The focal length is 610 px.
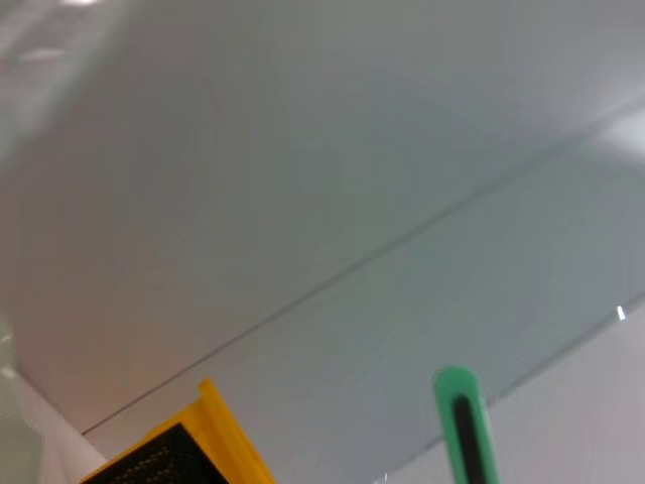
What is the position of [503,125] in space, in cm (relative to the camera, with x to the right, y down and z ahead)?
(18.5, -11.8, 61.0)

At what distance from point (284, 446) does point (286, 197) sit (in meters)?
0.331

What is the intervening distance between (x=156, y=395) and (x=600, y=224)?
58.3 centimetres

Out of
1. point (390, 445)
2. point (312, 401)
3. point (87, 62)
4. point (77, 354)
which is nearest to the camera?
point (87, 62)

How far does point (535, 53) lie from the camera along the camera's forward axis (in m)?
0.583

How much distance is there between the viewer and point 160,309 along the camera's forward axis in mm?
519

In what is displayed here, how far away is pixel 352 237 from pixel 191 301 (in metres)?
0.163

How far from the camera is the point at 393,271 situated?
2.115ft

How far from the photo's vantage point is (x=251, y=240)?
1.733 ft

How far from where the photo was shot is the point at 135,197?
455mm

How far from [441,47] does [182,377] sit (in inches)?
14.76

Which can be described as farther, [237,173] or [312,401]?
[312,401]

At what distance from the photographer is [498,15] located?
539mm

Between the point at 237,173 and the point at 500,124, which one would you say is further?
the point at 500,124

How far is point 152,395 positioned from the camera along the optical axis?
1.860 feet

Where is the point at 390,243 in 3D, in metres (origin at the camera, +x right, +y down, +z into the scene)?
(0.076, -0.001, 0.618)

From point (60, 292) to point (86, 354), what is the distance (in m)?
0.067

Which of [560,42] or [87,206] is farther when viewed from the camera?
[560,42]

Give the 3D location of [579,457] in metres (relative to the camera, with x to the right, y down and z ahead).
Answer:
(0.357, 0.287, 0.837)

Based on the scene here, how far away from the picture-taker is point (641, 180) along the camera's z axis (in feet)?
2.587

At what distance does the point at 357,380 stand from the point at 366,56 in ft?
1.248

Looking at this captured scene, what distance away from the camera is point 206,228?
0.498 m

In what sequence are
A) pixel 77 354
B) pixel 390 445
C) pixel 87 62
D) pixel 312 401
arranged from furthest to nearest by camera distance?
pixel 390 445 > pixel 312 401 > pixel 77 354 > pixel 87 62
